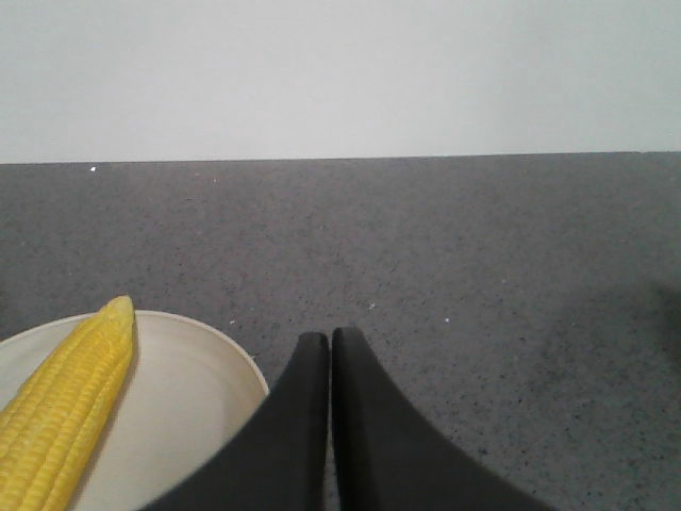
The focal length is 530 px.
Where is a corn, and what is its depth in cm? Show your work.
Position in the image: (53, 423)
Endpoints: (23, 384), (104, 423)
Span in pixels = √((104 - 23)² + (423 - 384)²) = 90 px
Real span ≈ 4.5 cm
Depth = focal length × real span / span in pixels = 530 × 4.5 / 90 = 26.5 cm
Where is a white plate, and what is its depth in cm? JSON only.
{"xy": [195, 388], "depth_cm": 32.2}
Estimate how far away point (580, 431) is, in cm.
32.5
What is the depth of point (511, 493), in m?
0.060
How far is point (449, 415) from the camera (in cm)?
32.9
